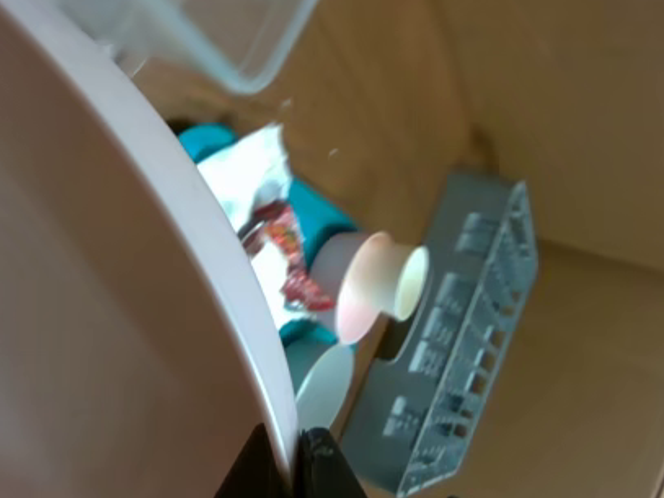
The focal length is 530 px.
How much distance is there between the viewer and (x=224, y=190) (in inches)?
14.74

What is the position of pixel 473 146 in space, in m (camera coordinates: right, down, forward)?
(0.228, -0.166, 0.880)

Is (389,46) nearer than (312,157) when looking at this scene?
No

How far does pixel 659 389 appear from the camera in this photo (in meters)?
1.069

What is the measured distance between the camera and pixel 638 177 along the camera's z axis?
0.809 metres

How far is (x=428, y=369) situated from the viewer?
0.758m

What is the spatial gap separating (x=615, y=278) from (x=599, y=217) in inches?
8.99

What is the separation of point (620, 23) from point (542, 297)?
0.745 metres

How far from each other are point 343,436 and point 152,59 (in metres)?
0.610

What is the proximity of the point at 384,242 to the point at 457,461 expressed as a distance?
0.787m

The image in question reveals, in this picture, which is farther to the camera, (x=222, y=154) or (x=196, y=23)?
(x=222, y=154)

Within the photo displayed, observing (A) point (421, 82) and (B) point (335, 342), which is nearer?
(B) point (335, 342)

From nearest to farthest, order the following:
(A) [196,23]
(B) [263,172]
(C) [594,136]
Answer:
(A) [196,23]
(B) [263,172]
(C) [594,136]

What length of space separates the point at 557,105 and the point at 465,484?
2.639ft

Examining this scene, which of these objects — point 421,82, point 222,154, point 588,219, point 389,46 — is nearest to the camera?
point 222,154

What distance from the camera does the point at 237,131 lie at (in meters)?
0.385

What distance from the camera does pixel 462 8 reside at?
617mm

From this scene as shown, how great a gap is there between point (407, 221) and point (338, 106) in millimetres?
270

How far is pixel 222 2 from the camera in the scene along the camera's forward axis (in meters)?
0.266

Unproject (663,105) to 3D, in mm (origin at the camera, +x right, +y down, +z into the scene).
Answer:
(377, -164, 635)

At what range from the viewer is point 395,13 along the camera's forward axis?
532 mm

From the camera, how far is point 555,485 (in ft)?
3.542

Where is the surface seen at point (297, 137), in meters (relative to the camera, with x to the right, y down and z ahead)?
(-0.030, -0.094, 0.453)
